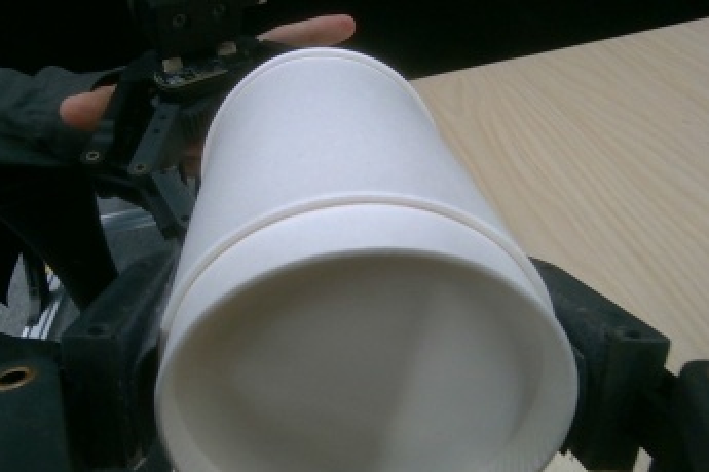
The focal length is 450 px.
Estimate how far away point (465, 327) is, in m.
0.066
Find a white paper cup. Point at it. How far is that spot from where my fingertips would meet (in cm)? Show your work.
Where the fingertips would meet: at (330, 272), depth ≈ 11.2 cm
White paper cup: at (366, 366), depth ≈ 6.9 cm
Ahead = object depth − fingertip depth = 6.9 − 11.2 = -4.3 cm
Right of the fingertips ≈ 0.2 cm
Down from the fingertips ≈ 1.2 cm
Total distance = √(ahead² + right² + down²) = √((-4.3)² + 0.2² + 1.2²) = 4.5 cm
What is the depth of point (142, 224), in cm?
126.6
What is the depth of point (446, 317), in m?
0.065
